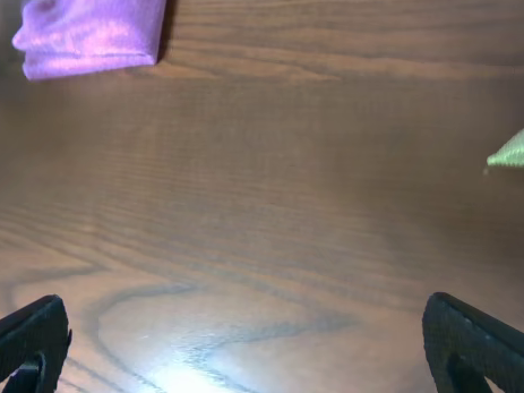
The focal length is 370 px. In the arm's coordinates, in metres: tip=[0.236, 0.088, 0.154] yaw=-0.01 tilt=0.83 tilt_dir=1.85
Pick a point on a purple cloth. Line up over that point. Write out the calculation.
Purple cloth: pixel (88, 32)
Going straight down, the gripper lands at: (313, 323)
Error right in the image ~ -0.186 m
Error up in the image ~ 0.252 m
Image right, in the arm's axes = (cos(yaw), sin(yaw)) = (cos(-0.01), sin(-0.01)) = (1.000, -0.010)
Image up, in the arm's axes = (-sin(yaw), cos(yaw)) = (0.010, 1.000)
Move = error right * image right + error up * image up = -0.186 * (1.000, -0.010) + 0.252 * (0.010, 1.000) = (-0.183, 0.254) m
New position = tip + move = (0.236, 0.088) + (-0.183, 0.254) = (0.053, 0.342) m
Length of the move = sqrt((-0.183)**2 + 0.254**2) = 0.313 m
Lined up before moving (within 0.02 m)? 0.313 >= 0.02, so no
